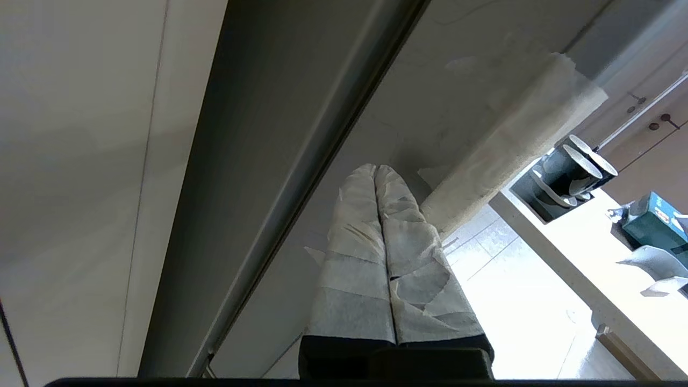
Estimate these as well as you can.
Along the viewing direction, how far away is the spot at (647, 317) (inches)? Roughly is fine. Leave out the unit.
26
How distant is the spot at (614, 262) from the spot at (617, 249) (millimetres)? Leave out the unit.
69
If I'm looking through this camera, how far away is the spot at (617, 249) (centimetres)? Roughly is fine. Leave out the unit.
82
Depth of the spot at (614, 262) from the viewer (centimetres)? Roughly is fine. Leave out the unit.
77
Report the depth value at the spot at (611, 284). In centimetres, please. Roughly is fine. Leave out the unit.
70
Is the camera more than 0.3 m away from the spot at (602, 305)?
yes
